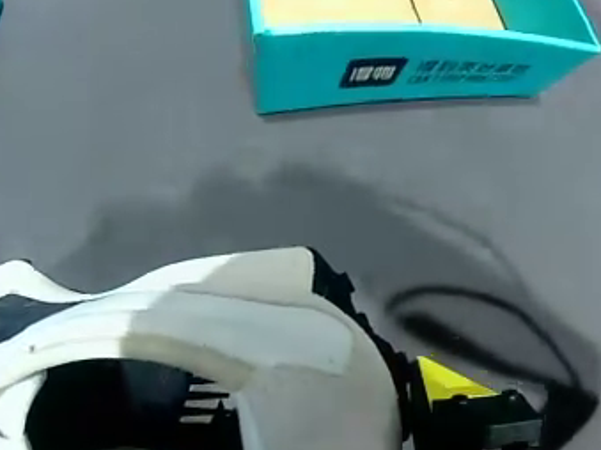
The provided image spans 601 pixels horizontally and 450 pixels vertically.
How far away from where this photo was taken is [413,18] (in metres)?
0.416

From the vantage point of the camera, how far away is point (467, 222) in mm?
386

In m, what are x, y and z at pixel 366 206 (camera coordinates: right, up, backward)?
(0.066, 0.019, -0.379)

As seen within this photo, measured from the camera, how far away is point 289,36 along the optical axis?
0.250 metres

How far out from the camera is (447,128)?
401mm

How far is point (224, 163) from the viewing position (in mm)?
373

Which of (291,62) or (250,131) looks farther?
(250,131)

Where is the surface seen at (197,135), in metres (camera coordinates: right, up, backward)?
(-0.109, 0.091, -0.374)

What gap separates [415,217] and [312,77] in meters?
0.179

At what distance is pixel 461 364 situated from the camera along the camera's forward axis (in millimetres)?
362

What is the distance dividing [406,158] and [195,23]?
297 mm

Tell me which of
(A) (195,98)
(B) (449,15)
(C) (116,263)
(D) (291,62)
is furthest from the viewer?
(B) (449,15)

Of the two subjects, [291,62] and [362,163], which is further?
[362,163]

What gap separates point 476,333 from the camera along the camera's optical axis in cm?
36.9

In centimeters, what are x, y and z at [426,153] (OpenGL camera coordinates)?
(13.7, 8.0, -39.4)

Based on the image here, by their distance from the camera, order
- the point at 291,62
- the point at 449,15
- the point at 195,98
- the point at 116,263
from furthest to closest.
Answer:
the point at 449,15
the point at 195,98
the point at 116,263
the point at 291,62

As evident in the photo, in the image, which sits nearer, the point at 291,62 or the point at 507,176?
the point at 291,62

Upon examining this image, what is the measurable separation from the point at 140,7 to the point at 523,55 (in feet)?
1.479

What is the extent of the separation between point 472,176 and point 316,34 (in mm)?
250

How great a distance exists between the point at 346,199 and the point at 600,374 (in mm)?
436

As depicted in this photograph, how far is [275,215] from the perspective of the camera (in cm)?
37.0

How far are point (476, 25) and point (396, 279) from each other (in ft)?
1.189

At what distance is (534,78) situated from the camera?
1.180 feet
